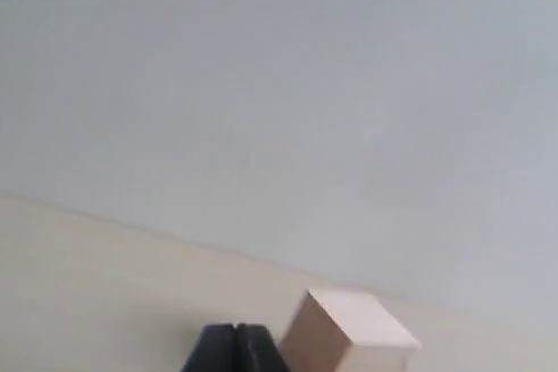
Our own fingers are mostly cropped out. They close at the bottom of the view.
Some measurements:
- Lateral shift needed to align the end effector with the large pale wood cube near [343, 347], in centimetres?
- 8.9 cm to the right
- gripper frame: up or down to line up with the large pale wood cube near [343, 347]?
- down
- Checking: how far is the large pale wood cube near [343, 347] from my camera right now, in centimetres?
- ~46.6 cm
